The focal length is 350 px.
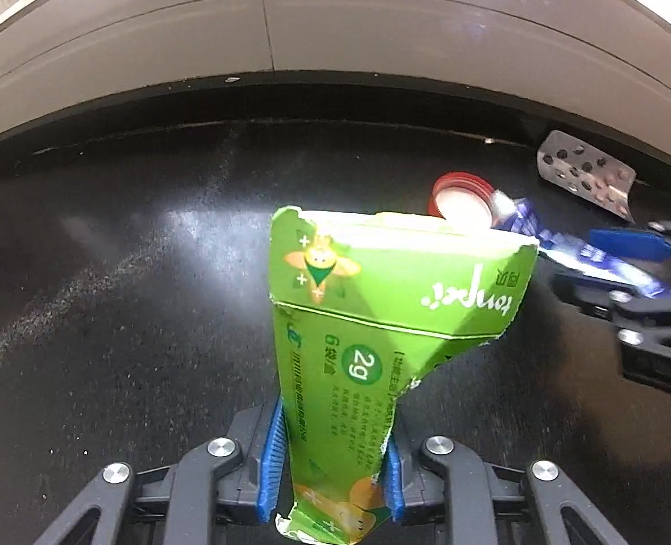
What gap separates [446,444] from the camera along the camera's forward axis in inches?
3.02

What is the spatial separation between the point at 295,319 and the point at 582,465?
220mm

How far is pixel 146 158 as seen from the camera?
26.3 cm

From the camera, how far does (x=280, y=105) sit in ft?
0.86

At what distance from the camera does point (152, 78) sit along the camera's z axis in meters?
0.24

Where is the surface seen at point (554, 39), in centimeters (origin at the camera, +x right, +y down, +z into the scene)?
(16.2, -17.6, 17.9)

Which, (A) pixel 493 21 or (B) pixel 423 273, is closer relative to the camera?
(B) pixel 423 273

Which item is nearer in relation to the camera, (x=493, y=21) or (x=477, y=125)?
(x=493, y=21)

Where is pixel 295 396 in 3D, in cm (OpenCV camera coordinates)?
(-1.0, 3.1, 8.5)

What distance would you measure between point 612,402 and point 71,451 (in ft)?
1.23

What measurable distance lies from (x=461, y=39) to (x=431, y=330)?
237 millimetres

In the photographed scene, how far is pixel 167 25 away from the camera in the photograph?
19.6cm

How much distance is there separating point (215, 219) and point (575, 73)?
30.5 cm

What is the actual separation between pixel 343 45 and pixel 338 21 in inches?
0.88

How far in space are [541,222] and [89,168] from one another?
0.40 meters

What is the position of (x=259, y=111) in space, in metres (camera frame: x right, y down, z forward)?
(-0.062, -0.135, 0.267)

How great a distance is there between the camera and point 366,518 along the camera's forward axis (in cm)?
9.7

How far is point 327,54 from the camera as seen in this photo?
230mm

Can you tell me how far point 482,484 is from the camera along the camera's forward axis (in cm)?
6.0

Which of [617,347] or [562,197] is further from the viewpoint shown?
[562,197]

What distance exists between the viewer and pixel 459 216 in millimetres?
223

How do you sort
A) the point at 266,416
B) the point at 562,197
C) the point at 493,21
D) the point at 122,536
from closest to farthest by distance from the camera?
the point at 122,536, the point at 266,416, the point at 493,21, the point at 562,197

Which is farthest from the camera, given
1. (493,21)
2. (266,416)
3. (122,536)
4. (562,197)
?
(562,197)
